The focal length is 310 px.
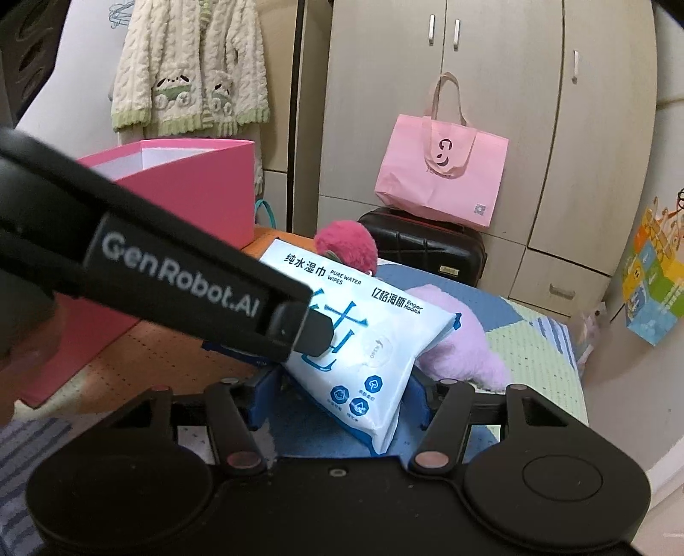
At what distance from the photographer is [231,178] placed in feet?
0.882

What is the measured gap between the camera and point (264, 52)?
3.009 ft

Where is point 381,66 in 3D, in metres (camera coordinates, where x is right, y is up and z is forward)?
(0.131, 0.671, 0.752)

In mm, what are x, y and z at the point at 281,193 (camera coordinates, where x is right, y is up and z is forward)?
(-221, 409, 1227)

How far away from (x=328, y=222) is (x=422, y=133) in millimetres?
456

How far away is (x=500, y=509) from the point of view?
0.124ft

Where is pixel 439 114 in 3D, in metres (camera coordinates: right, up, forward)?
(0.289, 0.512, 0.763)

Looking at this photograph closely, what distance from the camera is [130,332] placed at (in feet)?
0.665

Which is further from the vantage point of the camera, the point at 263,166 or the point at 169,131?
the point at 263,166

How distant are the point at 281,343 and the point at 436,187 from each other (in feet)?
2.555

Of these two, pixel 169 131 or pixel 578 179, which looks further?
pixel 169 131

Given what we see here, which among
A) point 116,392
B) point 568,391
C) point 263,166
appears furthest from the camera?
point 263,166

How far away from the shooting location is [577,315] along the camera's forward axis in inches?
32.74

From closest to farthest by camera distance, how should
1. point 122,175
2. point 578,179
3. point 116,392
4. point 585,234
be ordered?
point 116,392 < point 122,175 < point 578,179 < point 585,234

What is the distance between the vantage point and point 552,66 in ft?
1.802

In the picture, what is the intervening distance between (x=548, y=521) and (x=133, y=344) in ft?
0.789

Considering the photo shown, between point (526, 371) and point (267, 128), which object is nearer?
point (526, 371)

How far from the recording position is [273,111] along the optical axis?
105.7 centimetres

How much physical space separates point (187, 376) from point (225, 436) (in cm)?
13.5

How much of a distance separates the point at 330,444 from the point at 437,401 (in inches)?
2.96

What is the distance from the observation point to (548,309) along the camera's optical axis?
0.901m

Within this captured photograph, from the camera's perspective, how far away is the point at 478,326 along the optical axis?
0.624 ft

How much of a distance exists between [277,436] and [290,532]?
0.123 m
